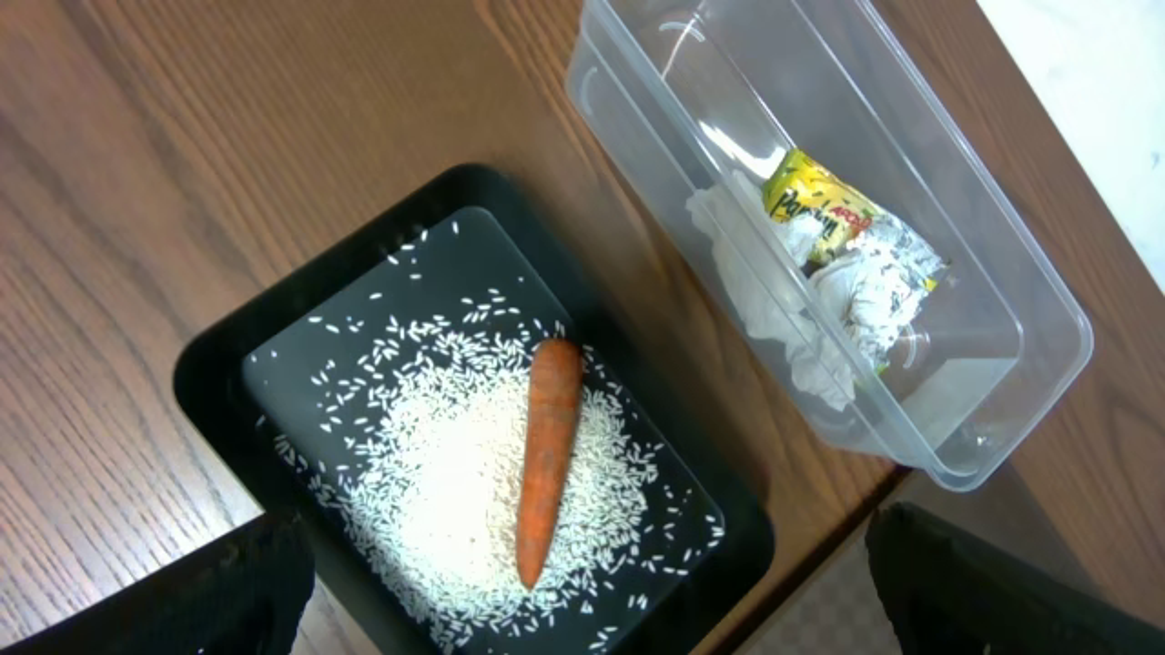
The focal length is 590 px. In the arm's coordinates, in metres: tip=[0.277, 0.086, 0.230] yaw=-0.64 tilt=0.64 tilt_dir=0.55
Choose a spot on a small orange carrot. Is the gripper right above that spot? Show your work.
Small orange carrot: at (556, 372)
Going straight down, the gripper lands at: (468, 443)
Error right in the image ≈ 0.043 m
Error up in the image ≈ 0.038 m
Image right, in the arm's axes = (cos(yaw), sin(yaw)) = (cos(-0.64), sin(-0.64)) = (0.802, -0.597)
Image up, in the arm's axes = (-sin(yaw), cos(yaw)) = (0.597, 0.802)
Move = error right * image right + error up * image up = 0.043 * (0.802, -0.597) + 0.038 * (0.597, 0.802) = (0.057, 0.005) m
Target = tip + move = (0.277, 0.086) + (0.057, 0.005) = (0.334, 0.091) m
Length of the move = sqrt(0.057^2 + 0.005^2) = 0.057 m
Lined up (within 0.02 m)? 0.057 >= 0.02, so no
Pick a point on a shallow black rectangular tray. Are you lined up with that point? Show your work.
Shallow black rectangular tray: at (215, 401)
Going straight down, the gripper lands at: (468, 443)
Error right in the image ≈ -0.123 m
Error up in the image ≈ 0.021 m
Image right, in the arm's axes = (cos(yaw), sin(yaw)) = (cos(-0.64), sin(-0.64)) = (0.802, -0.597)
Image up, in the arm's axes = (-sin(yaw), cos(yaw)) = (0.597, 0.802)
Move = error right * image right + error up * image up = -0.123 * (0.802, -0.597) + 0.021 * (0.597, 0.802) = (-0.086, 0.090) m
Target = tip + move = (0.277, 0.086) + (-0.086, 0.090) = (0.191, 0.176) m
Length of the move = sqrt((-0.086)^2 + 0.090^2) = 0.124 m
Lined up (within 0.02 m)? 0.124 >= 0.02, so no
